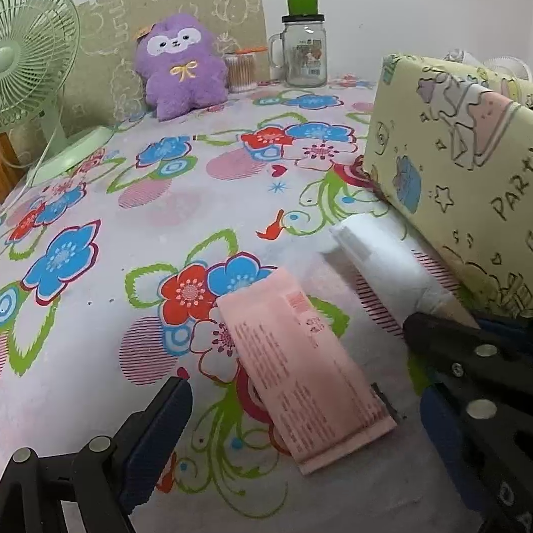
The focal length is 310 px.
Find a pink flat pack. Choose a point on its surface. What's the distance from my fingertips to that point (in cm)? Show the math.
Where the fingertips would meet: at (302, 376), depth ~ 13.1 cm
Pink flat pack: at (304, 372), depth ~ 12.4 cm
Ahead = object depth - fingertip depth = 12.4 - 13.1 = -0.7 cm
Right of the fingertips ~ 0.1 cm
Down from the fingertips ~ -0.4 cm
Straight-line distance = sqrt(ahead**2 + right**2 + down**2) = sqrt((-0.7)**2 + 0.1**2 + (-0.4)**2) = 0.8 cm
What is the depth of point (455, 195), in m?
0.130
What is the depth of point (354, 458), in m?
0.104
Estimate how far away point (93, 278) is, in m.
0.174
